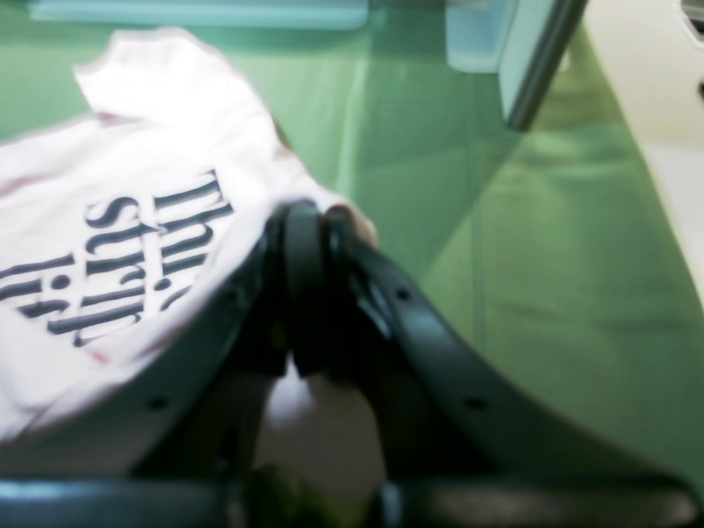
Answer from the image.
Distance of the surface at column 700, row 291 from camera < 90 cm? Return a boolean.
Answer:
true
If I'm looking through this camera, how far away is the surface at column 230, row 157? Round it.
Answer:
approx. 41 cm
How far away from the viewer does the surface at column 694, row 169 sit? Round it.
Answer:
approx. 43 cm
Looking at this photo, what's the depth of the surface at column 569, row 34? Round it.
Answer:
approx. 38 cm
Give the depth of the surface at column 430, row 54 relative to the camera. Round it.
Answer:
approx. 54 cm
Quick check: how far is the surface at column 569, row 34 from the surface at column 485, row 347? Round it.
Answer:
approx. 29 cm
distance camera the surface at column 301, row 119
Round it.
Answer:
approx. 46 cm
